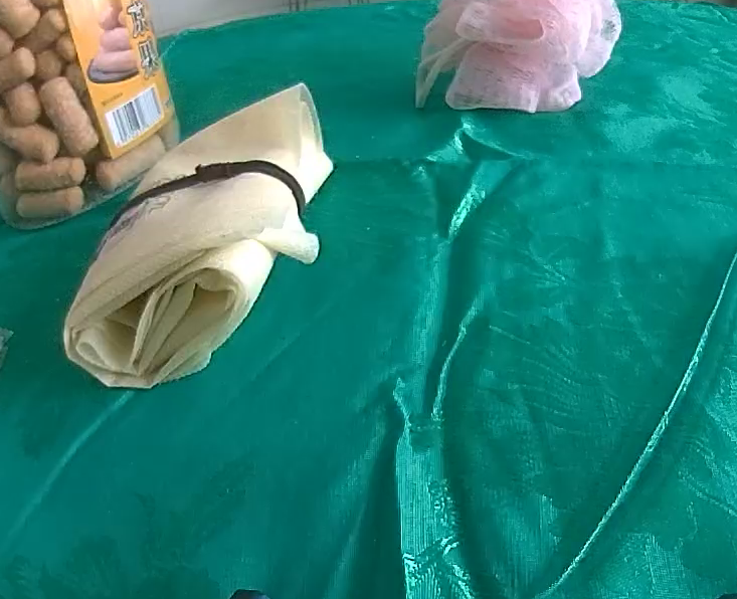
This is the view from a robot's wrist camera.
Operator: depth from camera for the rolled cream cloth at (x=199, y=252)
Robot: 16.6cm
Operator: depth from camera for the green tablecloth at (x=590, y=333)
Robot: 15.7cm
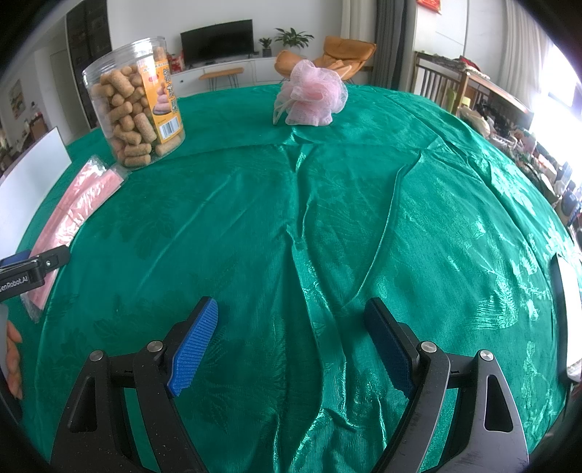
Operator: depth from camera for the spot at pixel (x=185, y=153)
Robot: 23.0cm
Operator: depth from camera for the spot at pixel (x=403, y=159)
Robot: 21.1cm
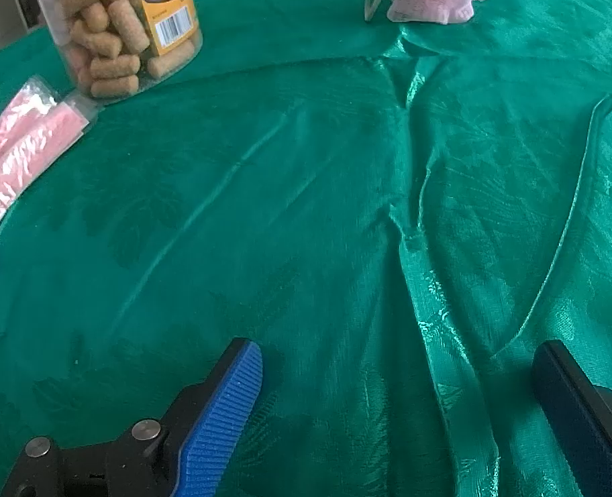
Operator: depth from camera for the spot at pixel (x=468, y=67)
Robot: 20.2cm
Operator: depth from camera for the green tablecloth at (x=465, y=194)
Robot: 14.6cm
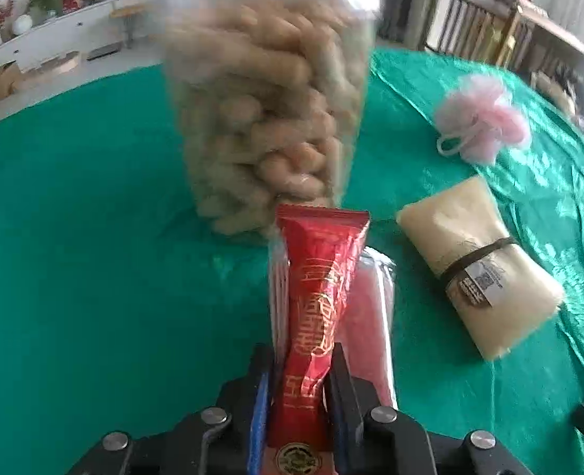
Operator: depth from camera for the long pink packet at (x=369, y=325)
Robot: 13.2cm
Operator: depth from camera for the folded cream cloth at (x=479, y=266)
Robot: 17.1cm
